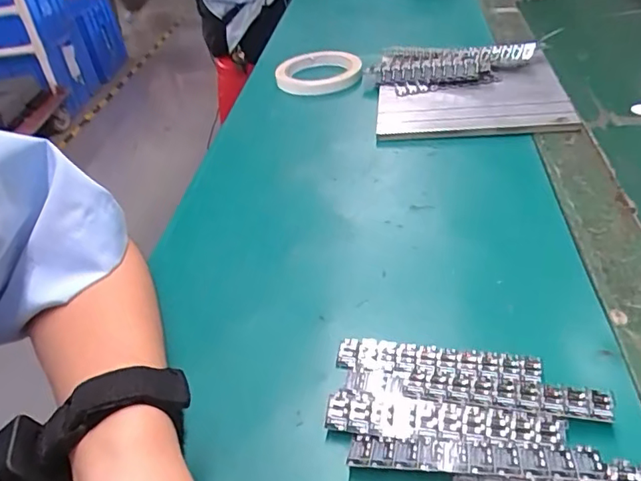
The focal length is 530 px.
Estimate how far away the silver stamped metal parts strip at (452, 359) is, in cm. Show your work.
Edge pixels: (337, 351), (542, 366)
True size ≈ 11.3 cm
Apparent size = √((542 − 337)² + (366 − 351)²) = 206 px
Distance = focal length × true size / apparent size = 530 × 11.3 / 206 = 29.1 cm
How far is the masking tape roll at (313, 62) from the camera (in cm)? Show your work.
Edge pixels: (275, 79), (361, 67)
True size ≈ 10.4 cm
Apparent size = √((361 − 275)² + (79 − 67)²) = 87 px
Distance = focal length × true size / apparent size = 530 × 10.4 / 87 = 63.4 cm
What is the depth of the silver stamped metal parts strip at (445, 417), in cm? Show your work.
Edge pixels: (327, 408), (565, 438)
True size ≈ 11.8 cm
Apparent size = √((565 − 327)² + (438 − 408)²) = 240 px
Distance = focal length × true size / apparent size = 530 × 11.8 / 240 = 26.1 cm
